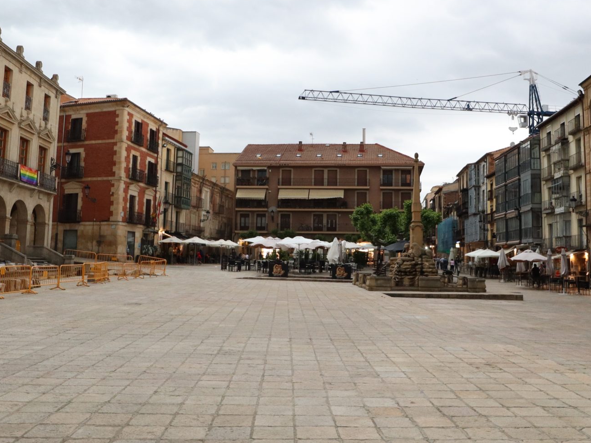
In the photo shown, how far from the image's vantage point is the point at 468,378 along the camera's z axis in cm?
743

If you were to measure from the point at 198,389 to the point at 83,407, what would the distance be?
4.22ft

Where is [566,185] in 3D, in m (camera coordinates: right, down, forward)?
(17.78, -2.35, 36.43)

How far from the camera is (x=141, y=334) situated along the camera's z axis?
431 inches

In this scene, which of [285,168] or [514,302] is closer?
[514,302]

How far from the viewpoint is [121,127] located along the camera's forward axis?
4458 cm

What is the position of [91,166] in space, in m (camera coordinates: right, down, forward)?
(-15.83, -4.34, 45.59)

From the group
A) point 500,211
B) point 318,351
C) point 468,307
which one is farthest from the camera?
point 500,211

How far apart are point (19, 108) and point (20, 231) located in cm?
683

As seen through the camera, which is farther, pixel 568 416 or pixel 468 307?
pixel 468 307

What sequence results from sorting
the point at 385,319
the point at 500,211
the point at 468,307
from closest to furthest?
1. the point at 385,319
2. the point at 468,307
3. the point at 500,211

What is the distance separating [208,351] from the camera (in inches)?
365

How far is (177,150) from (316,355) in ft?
164

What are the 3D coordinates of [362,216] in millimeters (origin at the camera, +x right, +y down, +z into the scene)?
(6897, -594, 58322)

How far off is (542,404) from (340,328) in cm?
638

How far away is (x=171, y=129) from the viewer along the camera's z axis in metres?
67.5

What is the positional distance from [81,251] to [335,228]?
1309 inches

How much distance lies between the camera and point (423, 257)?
24.9 meters

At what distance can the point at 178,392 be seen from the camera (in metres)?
6.57

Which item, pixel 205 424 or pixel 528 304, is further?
pixel 528 304

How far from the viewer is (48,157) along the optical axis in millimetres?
35419

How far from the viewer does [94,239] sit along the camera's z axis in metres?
44.8

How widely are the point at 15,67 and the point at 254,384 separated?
100ft
